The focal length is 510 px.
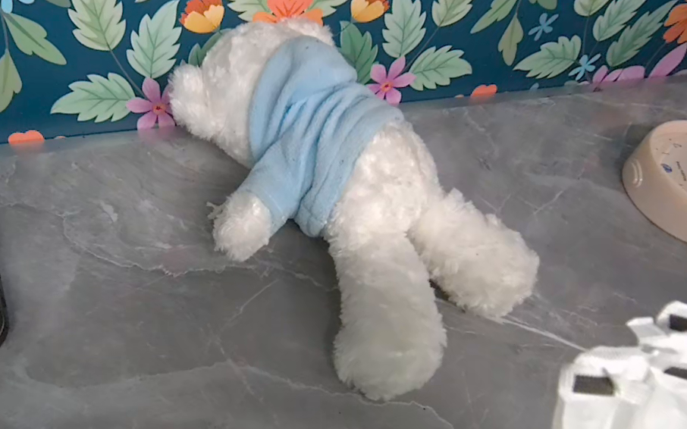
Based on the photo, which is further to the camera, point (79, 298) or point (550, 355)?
point (550, 355)

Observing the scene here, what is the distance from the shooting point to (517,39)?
596 millimetres

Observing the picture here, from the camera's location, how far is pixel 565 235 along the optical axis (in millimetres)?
514

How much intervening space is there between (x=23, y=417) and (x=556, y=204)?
49.4 cm

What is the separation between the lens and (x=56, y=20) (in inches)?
15.37

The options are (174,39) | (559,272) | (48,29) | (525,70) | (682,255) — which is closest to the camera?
(48,29)

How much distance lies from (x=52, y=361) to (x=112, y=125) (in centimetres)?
23.3

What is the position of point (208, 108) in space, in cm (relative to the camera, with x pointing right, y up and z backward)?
(-11.1, 7.9, -40.3)

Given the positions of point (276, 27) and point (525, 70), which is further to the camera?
point (525, 70)

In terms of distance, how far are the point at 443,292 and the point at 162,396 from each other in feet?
0.779

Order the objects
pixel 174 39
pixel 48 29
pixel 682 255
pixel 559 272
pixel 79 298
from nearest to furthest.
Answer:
pixel 79 298 → pixel 48 29 → pixel 174 39 → pixel 559 272 → pixel 682 255

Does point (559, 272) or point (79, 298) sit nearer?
point (79, 298)

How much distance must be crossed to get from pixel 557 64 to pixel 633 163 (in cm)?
14.5

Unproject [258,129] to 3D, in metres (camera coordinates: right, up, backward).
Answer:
(-0.068, 0.059, -0.388)

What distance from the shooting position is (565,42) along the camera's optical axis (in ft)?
2.053

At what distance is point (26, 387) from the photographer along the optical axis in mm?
304

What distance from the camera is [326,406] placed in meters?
0.351

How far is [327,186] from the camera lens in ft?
1.192

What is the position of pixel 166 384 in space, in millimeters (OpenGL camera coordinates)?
(-125, -112, -331)

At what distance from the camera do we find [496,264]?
403mm

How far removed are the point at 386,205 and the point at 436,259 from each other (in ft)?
0.237

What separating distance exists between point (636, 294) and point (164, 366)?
1.317 ft

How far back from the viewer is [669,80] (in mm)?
727
